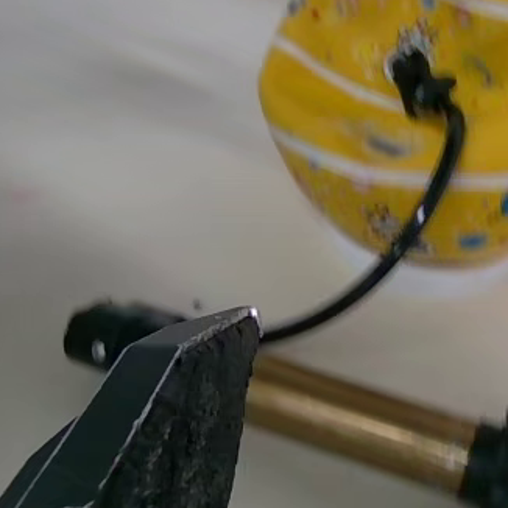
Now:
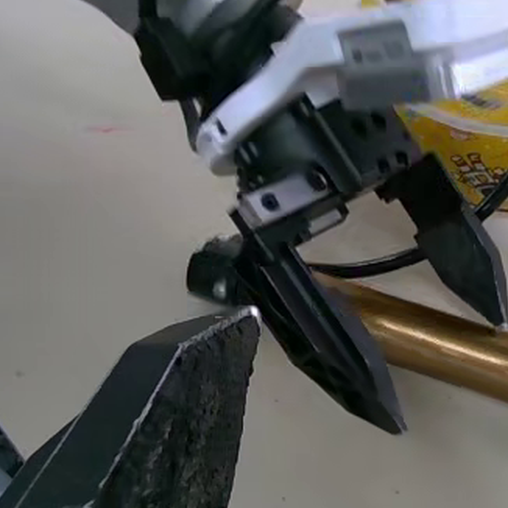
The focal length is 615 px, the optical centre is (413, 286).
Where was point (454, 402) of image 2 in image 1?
[354, 483]
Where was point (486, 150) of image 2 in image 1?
[391, 199]
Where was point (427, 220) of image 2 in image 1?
moved
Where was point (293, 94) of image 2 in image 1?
moved
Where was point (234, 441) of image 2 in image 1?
on the gripper
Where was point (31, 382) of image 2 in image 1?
out of view
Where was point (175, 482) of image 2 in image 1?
on the gripper
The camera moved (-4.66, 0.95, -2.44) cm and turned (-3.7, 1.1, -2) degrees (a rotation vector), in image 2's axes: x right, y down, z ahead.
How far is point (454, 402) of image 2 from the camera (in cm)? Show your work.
In image 1: (354, 483)
Lens distortion: small
Corrected for the turn = (354, 483) rotated by (3.7, -1.1, 2) degrees = (337, 438)
Disparity in x = 337 - 454 = -117 px
Pixels from centre = 337 - 413 = -76 px
Depth = (focal length * move right - pixels from centre * move ahead) / disparity = (615 * (-4.66) - (-76) * (-2.44)) / (-117) = (-2865.9 - 185.44) / (-117) = -3051.34 / (-117) = 26.1 cm
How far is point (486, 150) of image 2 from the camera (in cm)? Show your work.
In image 1: (391, 199)
Lens distortion: small
Corrected for the turn = (391, 199) rotated by (3.7, -1.1, 2) degrees = (383, 157)
Disparity in x = 383 - 486 = -103 px
Pixels from centre = 383 - 413 = -30 px
Depth = (focal length * move right - pixels from centre * move ahead) / disparity = (615 * (-4.66) - (-30) * (-2.44)) / (-103) = (-2865.9 - 73.2) / (-103) = -2939.1 / (-103) = 28.5 cm
